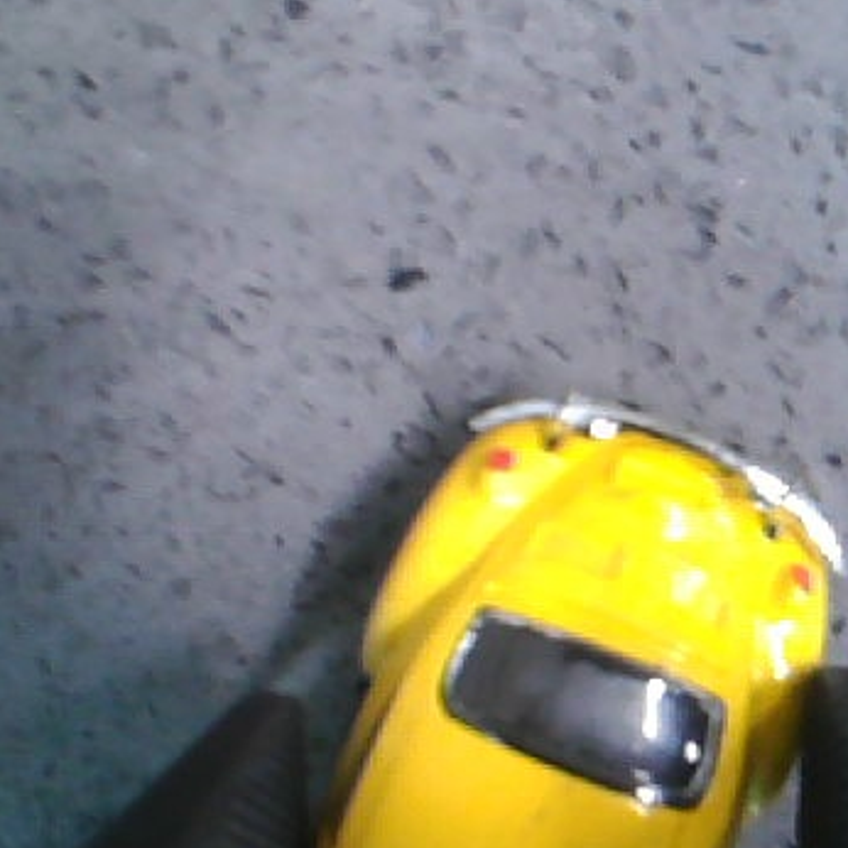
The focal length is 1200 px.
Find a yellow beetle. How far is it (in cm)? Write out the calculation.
Location: (596, 631)
Opposite edges: (354, 727), (740, 819)
Span in pixels = √((740 - 354)² + (819 - 727)²) = 397 px
Actual span ≈ 3.7 cm
Distance = focal length × actual span / span in pixels = 1200 × 3.7 / 397 = 11.2 cm
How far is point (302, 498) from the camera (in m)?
0.147
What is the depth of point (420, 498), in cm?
14.4
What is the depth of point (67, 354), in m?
0.147
